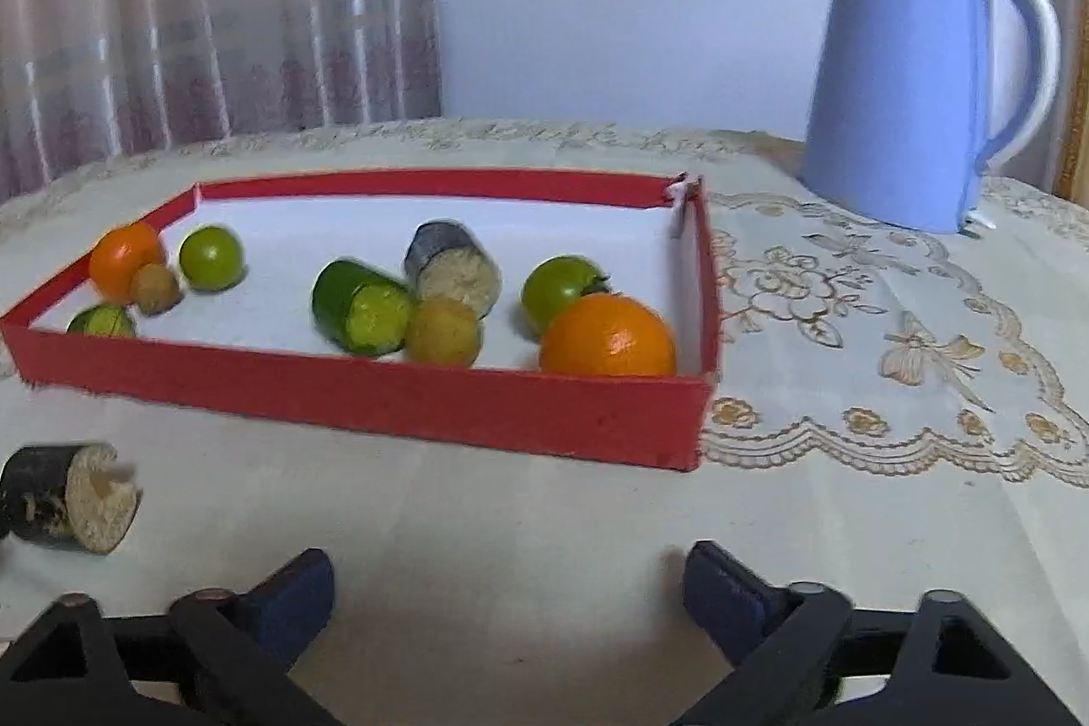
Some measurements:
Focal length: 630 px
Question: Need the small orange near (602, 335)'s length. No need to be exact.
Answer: 0.04 m

